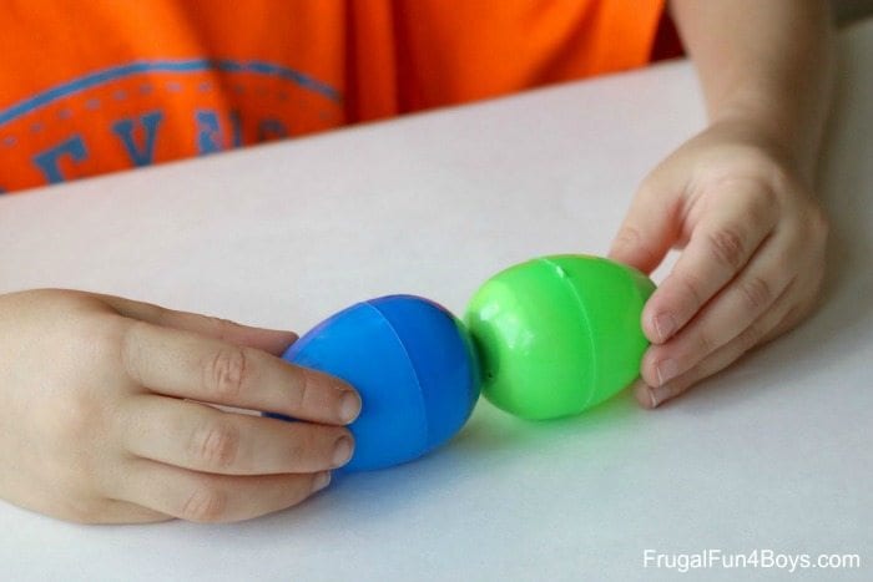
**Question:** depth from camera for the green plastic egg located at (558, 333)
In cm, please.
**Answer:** 41.3 centimeters

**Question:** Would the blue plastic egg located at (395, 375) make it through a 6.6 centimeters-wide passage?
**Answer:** yes

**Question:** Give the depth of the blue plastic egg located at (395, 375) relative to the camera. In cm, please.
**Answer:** 40.3 centimeters

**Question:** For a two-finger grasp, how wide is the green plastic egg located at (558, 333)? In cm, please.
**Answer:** 3.9 centimeters

